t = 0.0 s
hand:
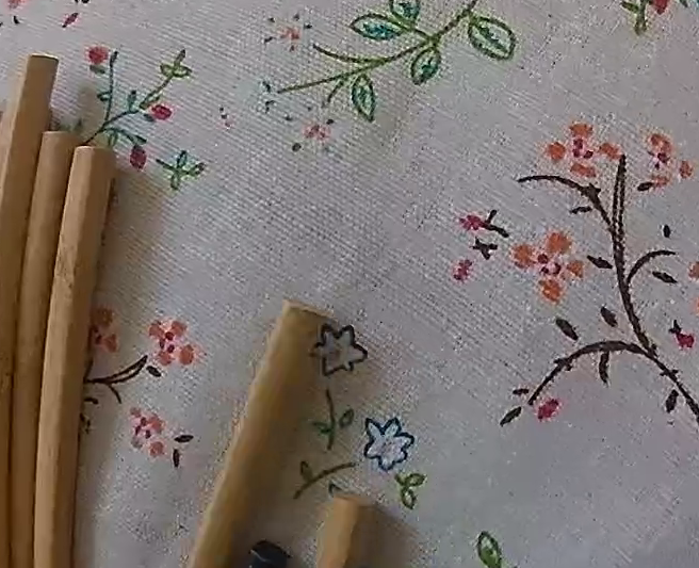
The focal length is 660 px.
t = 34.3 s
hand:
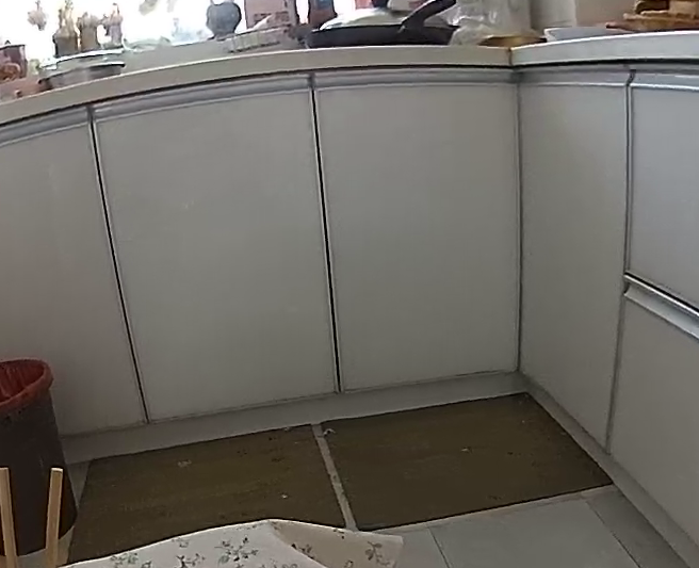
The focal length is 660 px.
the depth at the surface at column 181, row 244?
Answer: 121.2 centimeters
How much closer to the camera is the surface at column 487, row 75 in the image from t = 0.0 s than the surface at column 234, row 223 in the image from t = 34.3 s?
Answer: 111.1 centimeters
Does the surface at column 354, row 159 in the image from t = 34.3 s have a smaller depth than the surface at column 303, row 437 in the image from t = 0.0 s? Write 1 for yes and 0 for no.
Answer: 0
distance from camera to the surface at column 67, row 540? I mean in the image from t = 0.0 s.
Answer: 12.3 centimeters
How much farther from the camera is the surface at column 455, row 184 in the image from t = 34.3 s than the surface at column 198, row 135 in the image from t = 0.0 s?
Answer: 116.2 centimeters
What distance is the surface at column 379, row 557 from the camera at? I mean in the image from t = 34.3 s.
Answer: 67.3 centimeters
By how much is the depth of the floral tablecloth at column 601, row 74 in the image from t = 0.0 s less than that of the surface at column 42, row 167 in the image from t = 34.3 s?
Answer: 101.3 centimeters
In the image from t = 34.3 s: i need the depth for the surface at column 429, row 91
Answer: 122.7 centimeters
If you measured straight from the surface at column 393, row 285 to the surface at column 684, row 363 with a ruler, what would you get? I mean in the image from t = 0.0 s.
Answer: 5.1 centimeters
